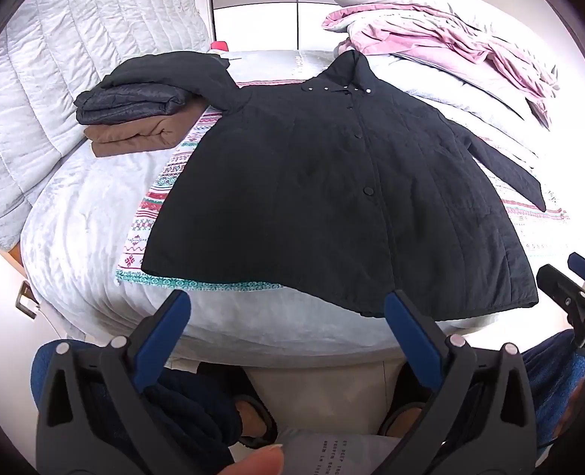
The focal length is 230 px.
Point to the folded dark grey garment, then give the depth in centimeters.
(126, 103), 38.2 centimeters
